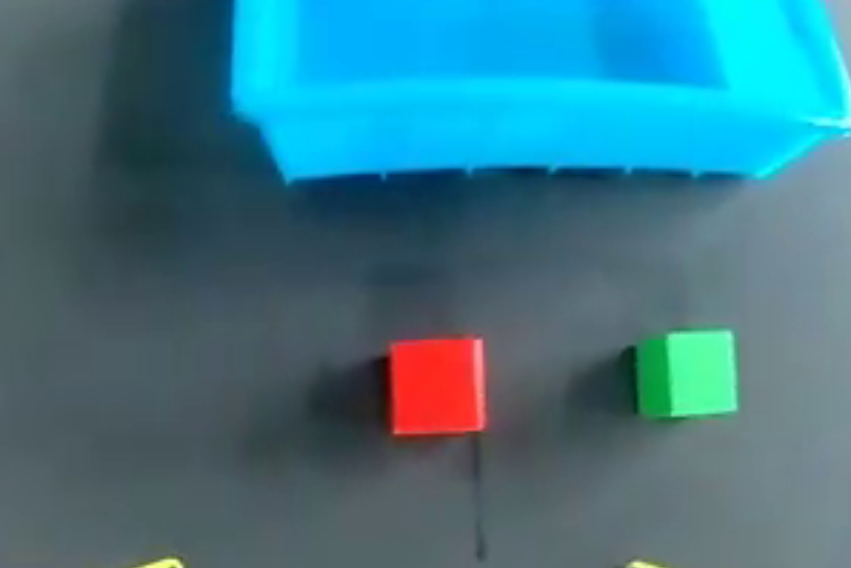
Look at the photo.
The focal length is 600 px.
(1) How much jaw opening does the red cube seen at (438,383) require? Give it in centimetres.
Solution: around 3.2 centimetres
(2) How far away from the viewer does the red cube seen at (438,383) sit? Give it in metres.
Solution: around 0.195 metres
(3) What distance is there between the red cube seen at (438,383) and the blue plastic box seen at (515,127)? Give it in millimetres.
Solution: around 91 millimetres
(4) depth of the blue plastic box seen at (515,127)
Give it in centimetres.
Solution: around 19.1 centimetres
